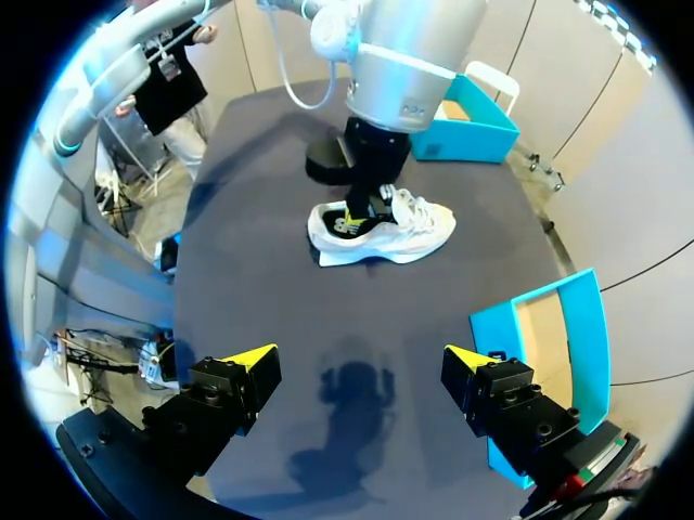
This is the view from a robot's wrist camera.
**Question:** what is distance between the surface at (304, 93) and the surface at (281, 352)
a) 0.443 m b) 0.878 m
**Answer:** b)

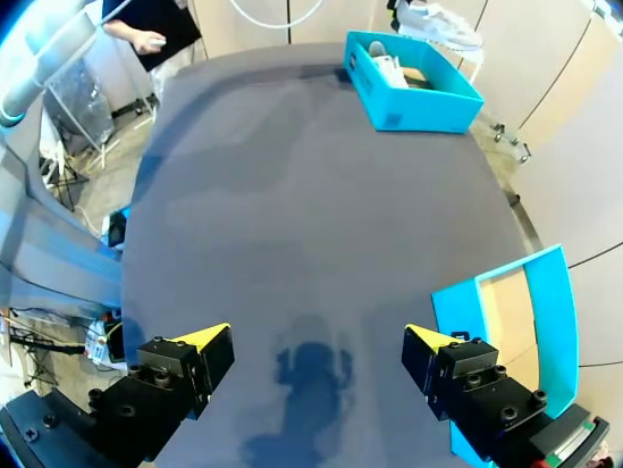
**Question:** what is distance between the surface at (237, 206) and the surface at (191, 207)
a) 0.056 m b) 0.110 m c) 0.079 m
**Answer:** b)

